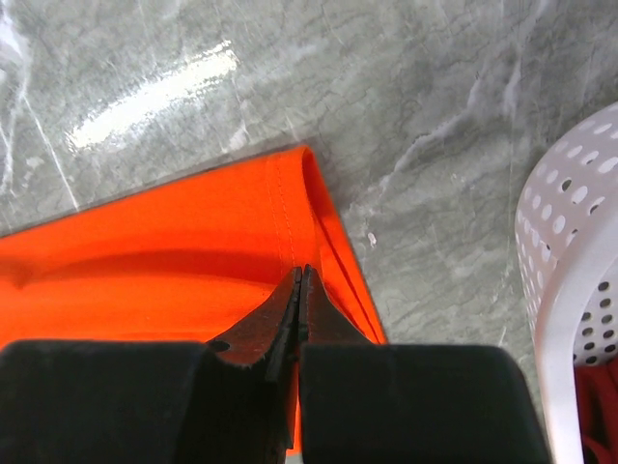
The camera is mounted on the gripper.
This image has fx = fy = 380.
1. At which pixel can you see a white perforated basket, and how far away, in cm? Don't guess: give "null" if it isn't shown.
(565, 261), 10.2 centimetres
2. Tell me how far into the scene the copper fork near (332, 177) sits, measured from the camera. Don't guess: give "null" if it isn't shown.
null
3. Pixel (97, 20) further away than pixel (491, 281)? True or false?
False
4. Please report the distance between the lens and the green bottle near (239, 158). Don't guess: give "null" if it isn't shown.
null
